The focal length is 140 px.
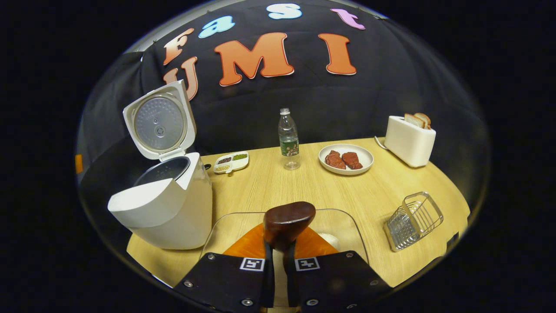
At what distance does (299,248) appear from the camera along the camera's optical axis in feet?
0.28

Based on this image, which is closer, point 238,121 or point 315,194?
point 315,194

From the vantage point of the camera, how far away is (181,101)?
0.913 feet

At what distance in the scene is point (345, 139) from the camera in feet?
2.23

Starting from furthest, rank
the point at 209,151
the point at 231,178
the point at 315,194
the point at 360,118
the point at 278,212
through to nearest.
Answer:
the point at 209,151 > the point at 360,118 > the point at 231,178 > the point at 315,194 > the point at 278,212

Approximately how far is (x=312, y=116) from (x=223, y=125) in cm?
46.0

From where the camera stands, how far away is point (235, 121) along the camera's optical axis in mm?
662

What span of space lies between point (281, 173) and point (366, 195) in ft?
0.93

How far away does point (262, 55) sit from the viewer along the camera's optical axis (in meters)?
0.46

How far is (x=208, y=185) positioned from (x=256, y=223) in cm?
18.1

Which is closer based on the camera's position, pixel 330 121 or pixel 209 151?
pixel 330 121

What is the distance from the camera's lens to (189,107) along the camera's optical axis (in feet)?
1.01

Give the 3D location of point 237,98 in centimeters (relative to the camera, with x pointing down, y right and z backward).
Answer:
(-33.2, -20.1, -59.3)

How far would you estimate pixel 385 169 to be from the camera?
1.209 feet

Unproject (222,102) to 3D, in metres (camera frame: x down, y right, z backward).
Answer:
(-0.324, -0.285, -0.605)

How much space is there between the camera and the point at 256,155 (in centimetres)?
64.3

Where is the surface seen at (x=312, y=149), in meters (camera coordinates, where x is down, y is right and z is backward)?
(-0.050, 0.144, -0.599)

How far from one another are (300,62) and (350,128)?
0.45 meters

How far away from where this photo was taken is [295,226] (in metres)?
0.08

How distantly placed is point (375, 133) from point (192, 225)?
35.12 inches

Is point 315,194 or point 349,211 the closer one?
point 349,211

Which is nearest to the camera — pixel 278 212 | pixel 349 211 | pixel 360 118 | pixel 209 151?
pixel 278 212

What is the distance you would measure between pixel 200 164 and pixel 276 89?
19.05 inches
